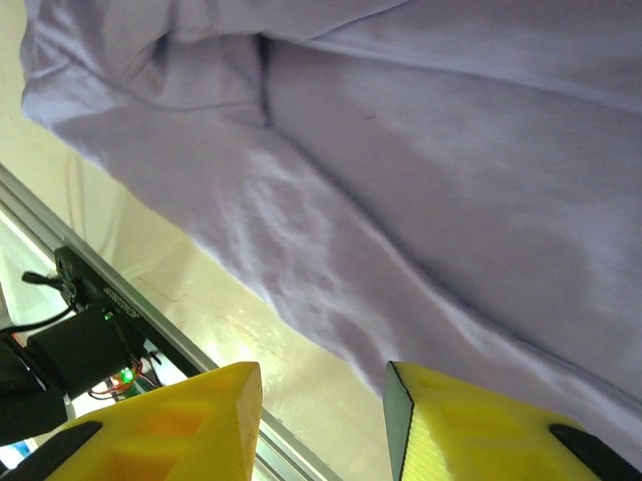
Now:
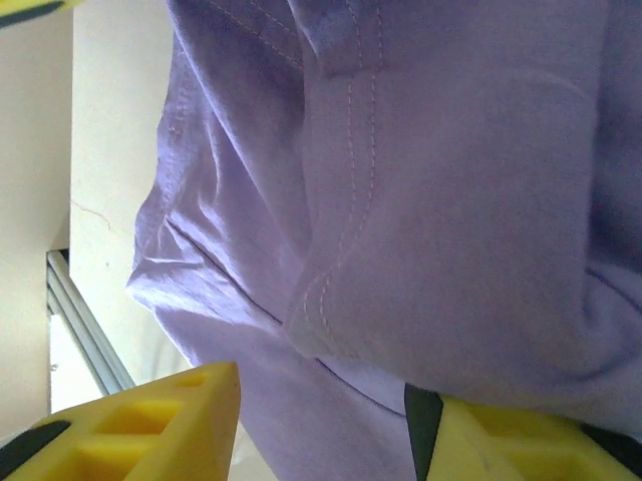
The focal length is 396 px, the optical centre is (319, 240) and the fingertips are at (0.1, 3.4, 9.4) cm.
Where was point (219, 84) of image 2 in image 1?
out of view
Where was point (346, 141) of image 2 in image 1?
out of view
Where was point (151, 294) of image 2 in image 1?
[43, 109]
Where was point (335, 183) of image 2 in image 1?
out of view
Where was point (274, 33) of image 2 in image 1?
out of view
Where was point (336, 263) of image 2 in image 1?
out of view
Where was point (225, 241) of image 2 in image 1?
[77, 34]
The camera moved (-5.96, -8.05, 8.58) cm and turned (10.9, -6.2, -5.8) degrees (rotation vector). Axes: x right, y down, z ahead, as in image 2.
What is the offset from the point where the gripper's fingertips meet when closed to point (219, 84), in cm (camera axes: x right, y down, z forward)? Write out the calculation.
In image 1: out of view, so can't triangulate
Depth ≈ 11.9 cm
Right of the camera = (x - centre x) * depth / focal length = (219 - 319) * 11.9 / 396 = -3.0 cm
Down from the camera = (y - centre y) * depth / focal length = (84 - 240) * 11.9 / 396 = -4.7 cm
From the fingertips = (right, down, depth) - fingertips = (-3.0, -4.7, 11.9) - (0.1, 3.4, 9.4) = (-3.1, -8.1, 2.5) cm
Would closing now pinch that exact spot? no
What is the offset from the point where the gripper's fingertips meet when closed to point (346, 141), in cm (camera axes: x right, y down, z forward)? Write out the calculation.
In image 1: out of view, so can't triangulate
Depth ≈ 9.2 cm
Right of the camera = (x - centre x) * depth / focal length = (346 - 319) * 9.2 / 396 = 0.6 cm
Down from the camera = (y - centre y) * depth / focal length = (141 - 240) * 9.2 / 396 = -2.3 cm
From the fingertips = (right, down, depth) - fingertips = (0.6, -2.3, 9.2) - (0.1, 3.4, 9.4) = (0.5, -5.7, -0.2) cm
Would closing now pinch that exact spot? no
